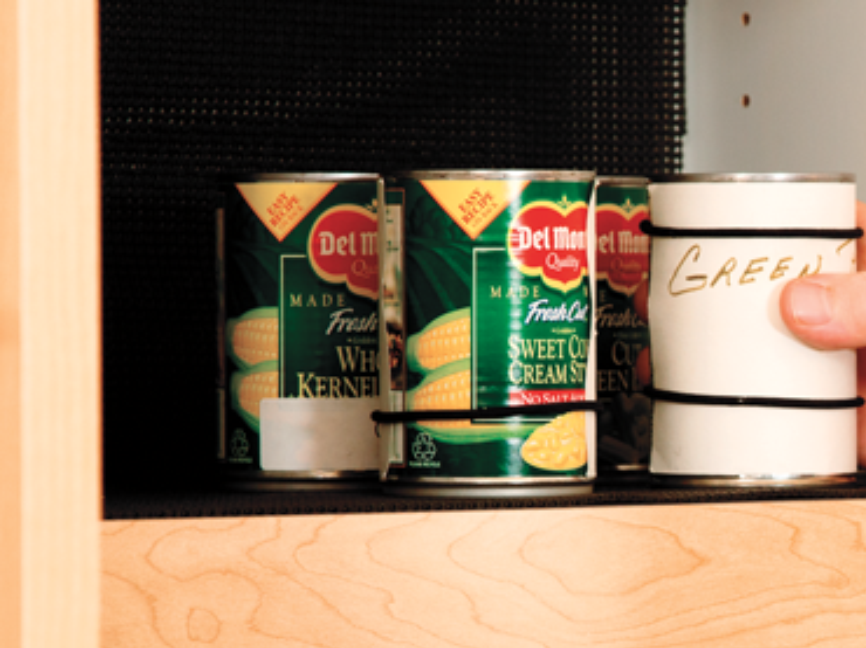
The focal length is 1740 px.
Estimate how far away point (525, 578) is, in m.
0.58
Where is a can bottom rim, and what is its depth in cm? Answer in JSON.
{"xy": [752, 480], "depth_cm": 63.3}
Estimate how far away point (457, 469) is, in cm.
60.2
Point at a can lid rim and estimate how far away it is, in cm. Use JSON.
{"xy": [497, 176], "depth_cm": 60.5}
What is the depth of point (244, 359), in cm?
65.1
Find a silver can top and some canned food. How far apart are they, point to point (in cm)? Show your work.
Silver can top: pixel (757, 178), depth ≈ 63.2 cm
Canned food: pixel (495, 335), depth ≈ 60.6 cm
Offset in the image plane ≈ 11.0 cm
Depth offset = 63.2 − 60.6 = 2.6 cm
Straight-line distance = √(offset in the image plane² + depth offset²) = √(11.0² + 2.6²) = 11.3 cm
